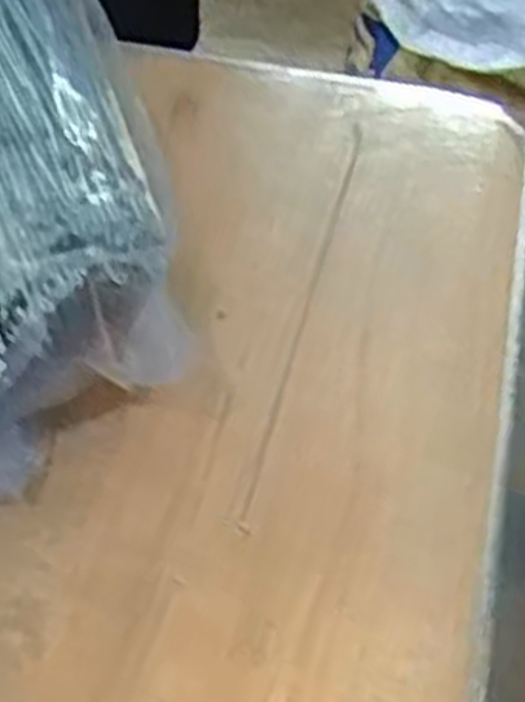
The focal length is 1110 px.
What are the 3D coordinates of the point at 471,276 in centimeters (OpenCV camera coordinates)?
(6.7, -2.4, 36.3)

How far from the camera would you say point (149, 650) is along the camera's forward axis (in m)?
0.272

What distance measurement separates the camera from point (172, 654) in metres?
0.272

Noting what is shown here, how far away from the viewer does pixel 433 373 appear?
13.37 inches

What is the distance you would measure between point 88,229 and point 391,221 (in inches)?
4.74

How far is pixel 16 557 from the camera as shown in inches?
11.22

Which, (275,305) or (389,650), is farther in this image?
(275,305)

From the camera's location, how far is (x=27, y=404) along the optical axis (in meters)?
0.285

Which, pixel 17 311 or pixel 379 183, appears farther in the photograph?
pixel 379 183

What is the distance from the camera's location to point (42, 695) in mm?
263

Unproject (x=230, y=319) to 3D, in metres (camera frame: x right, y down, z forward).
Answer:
(-0.010, -0.010, 0.338)

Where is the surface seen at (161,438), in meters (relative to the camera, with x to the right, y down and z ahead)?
(-0.028, 0.025, 0.312)

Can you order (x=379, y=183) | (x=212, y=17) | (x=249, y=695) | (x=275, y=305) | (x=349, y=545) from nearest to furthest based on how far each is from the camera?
(x=249, y=695) → (x=349, y=545) → (x=275, y=305) → (x=379, y=183) → (x=212, y=17)

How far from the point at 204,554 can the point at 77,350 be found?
6.2 centimetres

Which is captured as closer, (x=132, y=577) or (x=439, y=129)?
(x=132, y=577)

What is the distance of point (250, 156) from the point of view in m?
0.385

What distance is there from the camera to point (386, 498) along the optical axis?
1.008 feet

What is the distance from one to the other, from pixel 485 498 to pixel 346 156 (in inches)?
5.40

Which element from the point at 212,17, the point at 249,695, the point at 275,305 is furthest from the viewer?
the point at 212,17

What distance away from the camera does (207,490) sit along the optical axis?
302mm

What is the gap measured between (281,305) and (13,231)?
90mm

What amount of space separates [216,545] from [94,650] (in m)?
0.042

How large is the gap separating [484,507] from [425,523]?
1.7 centimetres
